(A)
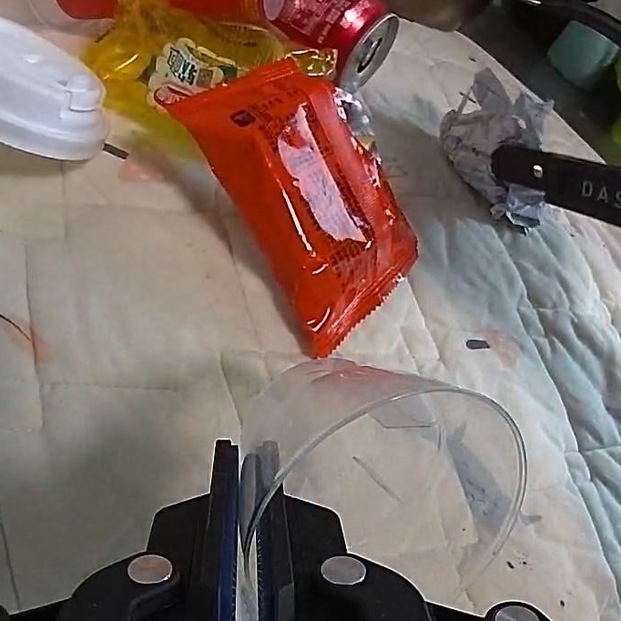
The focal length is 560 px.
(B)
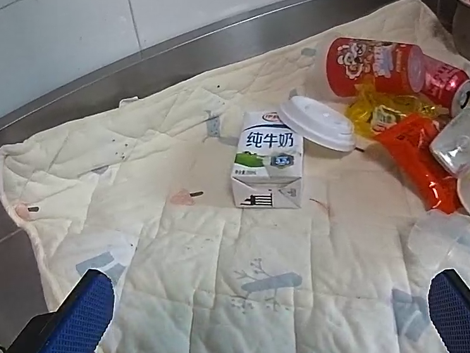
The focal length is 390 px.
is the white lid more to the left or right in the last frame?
right
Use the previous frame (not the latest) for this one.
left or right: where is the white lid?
left
